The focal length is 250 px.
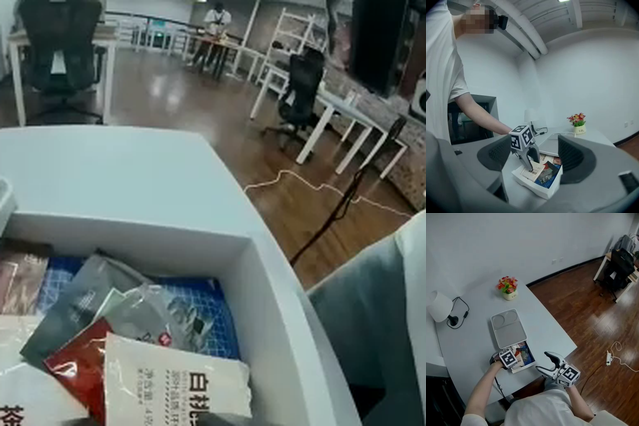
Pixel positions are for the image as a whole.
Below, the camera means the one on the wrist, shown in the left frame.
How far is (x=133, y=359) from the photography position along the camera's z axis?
0.092m

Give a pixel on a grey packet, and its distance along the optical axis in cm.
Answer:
(89,295), 11.3 cm

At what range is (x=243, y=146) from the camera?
263.5 centimetres

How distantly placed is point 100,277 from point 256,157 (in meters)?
2.522

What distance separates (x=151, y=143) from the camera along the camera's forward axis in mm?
369

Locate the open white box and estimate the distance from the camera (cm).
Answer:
(295, 310), 13.7 cm

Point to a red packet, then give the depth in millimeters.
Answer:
(82, 358), 89 millimeters

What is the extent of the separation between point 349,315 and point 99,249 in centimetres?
37.7

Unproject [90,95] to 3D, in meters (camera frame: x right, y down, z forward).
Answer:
(-1.007, -1.108, 2.040)

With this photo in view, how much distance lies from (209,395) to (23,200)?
0.240m

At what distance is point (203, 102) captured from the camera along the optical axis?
334.3 cm

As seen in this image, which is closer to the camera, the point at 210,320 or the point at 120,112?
the point at 210,320

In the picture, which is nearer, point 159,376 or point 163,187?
point 159,376

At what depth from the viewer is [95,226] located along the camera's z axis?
13.2 centimetres

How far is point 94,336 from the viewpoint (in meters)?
0.099

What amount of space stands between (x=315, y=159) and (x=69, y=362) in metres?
3.480

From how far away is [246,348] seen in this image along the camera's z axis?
0.143 m

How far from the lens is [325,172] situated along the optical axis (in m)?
3.023

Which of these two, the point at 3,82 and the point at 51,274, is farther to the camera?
the point at 3,82

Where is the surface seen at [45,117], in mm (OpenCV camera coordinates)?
(-1335, -904, 1807)
